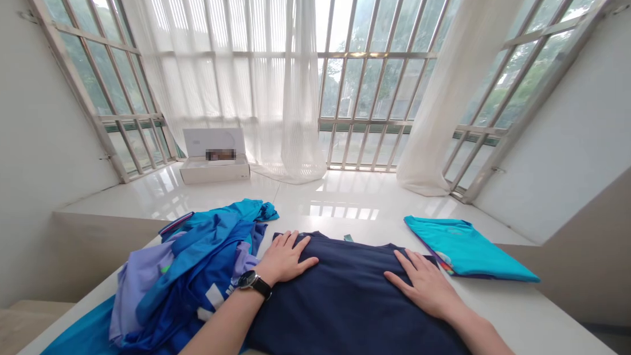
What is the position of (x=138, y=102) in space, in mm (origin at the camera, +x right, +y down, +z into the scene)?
(-968, -537, 825)

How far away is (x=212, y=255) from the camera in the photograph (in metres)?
0.346

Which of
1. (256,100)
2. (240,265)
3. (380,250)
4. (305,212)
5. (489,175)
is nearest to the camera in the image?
(240,265)

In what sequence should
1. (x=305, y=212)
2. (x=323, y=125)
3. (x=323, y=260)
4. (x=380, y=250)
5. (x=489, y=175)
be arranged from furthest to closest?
(x=305, y=212)
(x=323, y=125)
(x=489, y=175)
(x=380, y=250)
(x=323, y=260)

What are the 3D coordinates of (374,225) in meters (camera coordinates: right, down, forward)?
(0.183, 0.197, 0.601)

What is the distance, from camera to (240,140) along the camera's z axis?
1061mm

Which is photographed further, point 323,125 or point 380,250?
point 323,125

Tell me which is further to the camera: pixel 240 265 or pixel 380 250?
pixel 380 250

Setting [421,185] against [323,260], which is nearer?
[323,260]

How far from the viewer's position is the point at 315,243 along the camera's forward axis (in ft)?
1.663

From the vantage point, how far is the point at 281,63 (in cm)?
82.3

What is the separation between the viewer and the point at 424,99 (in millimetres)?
955

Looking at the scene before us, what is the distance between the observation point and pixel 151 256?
0.364 metres

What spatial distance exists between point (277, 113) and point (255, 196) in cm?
80.6

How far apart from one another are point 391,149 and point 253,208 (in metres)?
1.000

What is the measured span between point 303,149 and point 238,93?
1.846ft

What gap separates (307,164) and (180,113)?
885mm

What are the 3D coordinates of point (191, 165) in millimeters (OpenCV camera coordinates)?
(-742, -92, 980)

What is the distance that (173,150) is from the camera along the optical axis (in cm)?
119.2

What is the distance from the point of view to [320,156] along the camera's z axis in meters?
1.093

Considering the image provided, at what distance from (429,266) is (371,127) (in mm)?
931

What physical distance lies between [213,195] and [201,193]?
9.7 cm

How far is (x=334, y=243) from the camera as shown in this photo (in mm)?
515
